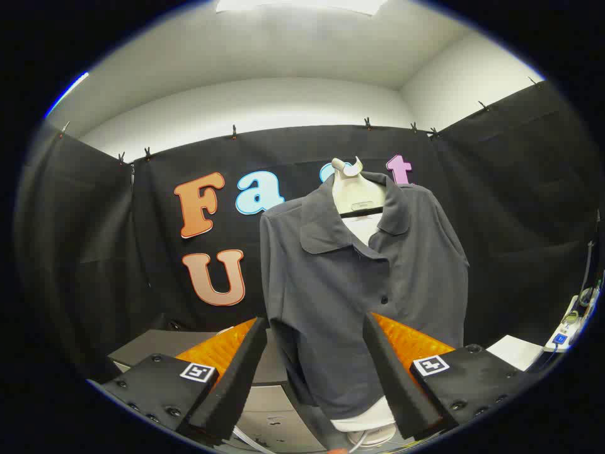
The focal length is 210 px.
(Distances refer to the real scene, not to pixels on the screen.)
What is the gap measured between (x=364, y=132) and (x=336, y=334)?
1356 millimetres

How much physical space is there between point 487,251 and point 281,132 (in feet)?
5.031

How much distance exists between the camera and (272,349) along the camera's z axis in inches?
17.95

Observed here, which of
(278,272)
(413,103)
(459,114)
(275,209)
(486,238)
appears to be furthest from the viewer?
(413,103)

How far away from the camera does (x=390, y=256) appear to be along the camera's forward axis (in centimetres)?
39.7

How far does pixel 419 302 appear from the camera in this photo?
0.370 meters

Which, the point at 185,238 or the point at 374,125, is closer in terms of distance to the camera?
the point at 185,238

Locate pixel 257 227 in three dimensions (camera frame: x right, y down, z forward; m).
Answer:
(-0.233, 0.001, 1.049)

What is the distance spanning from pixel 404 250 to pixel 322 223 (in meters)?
0.190

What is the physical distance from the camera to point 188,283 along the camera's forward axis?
39.39 inches

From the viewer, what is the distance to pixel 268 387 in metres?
0.296

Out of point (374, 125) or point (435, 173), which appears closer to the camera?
point (435, 173)

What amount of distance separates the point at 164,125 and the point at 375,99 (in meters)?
1.942

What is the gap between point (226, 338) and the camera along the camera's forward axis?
0.352 feet

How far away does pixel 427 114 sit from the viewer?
1470 millimetres

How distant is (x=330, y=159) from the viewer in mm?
1148

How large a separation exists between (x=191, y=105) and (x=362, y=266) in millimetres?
1932

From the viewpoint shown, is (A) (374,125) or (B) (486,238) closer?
(B) (486,238)

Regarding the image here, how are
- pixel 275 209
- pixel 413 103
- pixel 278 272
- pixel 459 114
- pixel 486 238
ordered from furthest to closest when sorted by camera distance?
pixel 413 103
pixel 459 114
pixel 486 238
pixel 275 209
pixel 278 272

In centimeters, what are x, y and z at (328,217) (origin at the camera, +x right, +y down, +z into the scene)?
(5.2, -2.1, 40.6)

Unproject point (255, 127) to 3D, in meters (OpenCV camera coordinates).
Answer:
(-0.328, -0.784, 1.244)

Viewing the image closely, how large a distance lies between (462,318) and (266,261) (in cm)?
50.3

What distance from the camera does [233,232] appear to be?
3.399 feet
